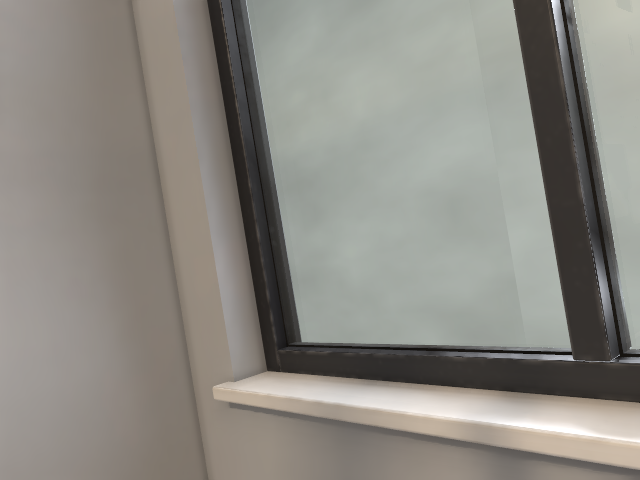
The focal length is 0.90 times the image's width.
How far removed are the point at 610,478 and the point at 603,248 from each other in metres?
0.278

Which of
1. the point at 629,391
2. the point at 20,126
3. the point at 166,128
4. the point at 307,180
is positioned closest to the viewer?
the point at 629,391

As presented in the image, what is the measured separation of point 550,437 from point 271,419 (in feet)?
2.000

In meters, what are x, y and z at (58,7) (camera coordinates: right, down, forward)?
(-0.565, -0.502, 1.254)

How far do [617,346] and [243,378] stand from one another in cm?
75.5

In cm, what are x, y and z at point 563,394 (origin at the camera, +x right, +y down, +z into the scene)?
(32.9, 20.9, 78.4)

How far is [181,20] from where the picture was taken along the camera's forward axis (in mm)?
1247

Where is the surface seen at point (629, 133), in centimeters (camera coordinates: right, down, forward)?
(119.1, -41.0, 223.4)

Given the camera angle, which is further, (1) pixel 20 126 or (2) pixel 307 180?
(2) pixel 307 180

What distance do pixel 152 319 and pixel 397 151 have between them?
203.6 cm

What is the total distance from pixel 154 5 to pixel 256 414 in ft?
3.013

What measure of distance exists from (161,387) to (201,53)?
29.46 inches

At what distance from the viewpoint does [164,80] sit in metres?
1.301

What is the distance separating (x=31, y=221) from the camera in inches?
45.95

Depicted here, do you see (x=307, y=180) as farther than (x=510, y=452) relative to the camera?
Yes

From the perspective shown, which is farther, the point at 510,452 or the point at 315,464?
the point at 315,464

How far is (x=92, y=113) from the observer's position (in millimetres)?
1276

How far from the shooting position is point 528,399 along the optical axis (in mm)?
799

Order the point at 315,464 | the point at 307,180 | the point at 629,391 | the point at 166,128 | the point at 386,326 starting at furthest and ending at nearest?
the point at 307,180
the point at 386,326
the point at 166,128
the point at 315,464
the point at 629,391

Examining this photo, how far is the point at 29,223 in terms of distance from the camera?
45.83 inches

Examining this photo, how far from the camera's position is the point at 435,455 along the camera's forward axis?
849mm

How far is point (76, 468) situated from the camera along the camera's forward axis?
1.169m

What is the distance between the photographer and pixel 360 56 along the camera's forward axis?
3.189 metres
